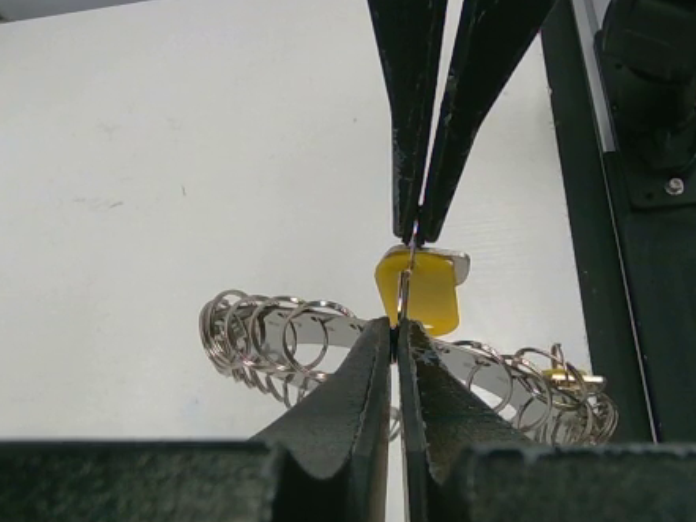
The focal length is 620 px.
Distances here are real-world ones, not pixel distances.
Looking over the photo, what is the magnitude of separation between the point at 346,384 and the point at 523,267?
403 mm

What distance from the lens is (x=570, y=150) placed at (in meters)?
0.524

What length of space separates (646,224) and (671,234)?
20 mm

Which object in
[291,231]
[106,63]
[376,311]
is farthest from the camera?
[106,63]

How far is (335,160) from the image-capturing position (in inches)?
22.61

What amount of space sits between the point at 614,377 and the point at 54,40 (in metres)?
0.719

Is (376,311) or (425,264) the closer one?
(425,264)

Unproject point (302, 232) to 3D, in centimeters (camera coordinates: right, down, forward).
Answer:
(-3.9, -2.5, 54.5)

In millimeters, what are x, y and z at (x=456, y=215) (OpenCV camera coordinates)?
(92, -38, 517)

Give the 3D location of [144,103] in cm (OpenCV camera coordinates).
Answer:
(-21.3, -16.6, 66.9)

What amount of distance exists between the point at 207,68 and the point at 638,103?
43.6cm

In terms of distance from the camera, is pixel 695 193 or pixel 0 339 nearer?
pixel 695 193

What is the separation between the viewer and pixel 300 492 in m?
0.041

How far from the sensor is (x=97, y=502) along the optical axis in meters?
0.033

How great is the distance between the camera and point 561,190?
50.5 cm

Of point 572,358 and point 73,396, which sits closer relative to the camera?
point 572,358

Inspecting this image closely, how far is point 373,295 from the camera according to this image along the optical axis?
0.500 meters

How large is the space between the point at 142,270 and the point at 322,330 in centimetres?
41.8

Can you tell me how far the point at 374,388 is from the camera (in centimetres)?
10.0

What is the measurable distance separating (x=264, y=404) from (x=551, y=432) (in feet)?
1.030

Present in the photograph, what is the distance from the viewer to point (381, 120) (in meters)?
0.583

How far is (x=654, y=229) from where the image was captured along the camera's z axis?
0.462 meters

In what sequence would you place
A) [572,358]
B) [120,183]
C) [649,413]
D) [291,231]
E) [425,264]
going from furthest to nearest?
1. [120,183]
2. [291,231]
3. [572,358]
4. [649,413]
5. [425,264]
